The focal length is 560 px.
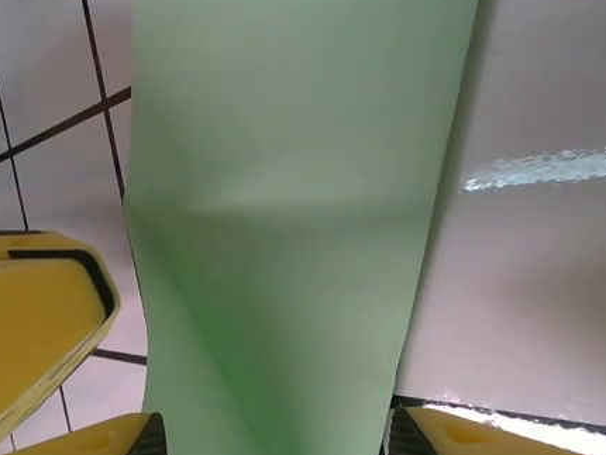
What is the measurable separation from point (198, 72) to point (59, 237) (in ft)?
0.211

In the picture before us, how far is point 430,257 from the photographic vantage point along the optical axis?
0.412ft

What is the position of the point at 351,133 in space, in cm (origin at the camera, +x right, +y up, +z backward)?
(1.1, 2.2, -13.4)

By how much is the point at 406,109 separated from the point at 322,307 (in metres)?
0.057

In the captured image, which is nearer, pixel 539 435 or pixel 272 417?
pixel 539 435

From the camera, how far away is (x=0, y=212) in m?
0.294

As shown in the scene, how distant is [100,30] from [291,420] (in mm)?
150

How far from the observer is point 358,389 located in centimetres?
14.5

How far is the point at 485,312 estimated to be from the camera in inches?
4.69

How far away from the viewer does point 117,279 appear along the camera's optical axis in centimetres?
22.1

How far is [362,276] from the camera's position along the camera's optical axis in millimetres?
139

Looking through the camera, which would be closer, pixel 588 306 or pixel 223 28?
pixel 588 306

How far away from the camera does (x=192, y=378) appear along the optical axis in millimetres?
195

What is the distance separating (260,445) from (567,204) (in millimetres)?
120

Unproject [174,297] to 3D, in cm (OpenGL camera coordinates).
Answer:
(-4.6, -2.5, -19.5)

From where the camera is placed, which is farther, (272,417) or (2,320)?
(272,417)

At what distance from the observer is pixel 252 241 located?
0.163 m

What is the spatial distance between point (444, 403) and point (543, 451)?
5.7 centimetres

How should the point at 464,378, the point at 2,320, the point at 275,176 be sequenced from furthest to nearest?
the point at 275,176 → the point at 464,378 → the point at 2,320

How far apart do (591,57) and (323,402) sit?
4.15 inches

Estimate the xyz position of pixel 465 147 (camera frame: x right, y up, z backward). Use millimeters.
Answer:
(33, 16, -116)

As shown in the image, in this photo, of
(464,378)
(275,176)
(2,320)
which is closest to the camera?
(2,320)

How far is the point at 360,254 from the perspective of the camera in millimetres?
138
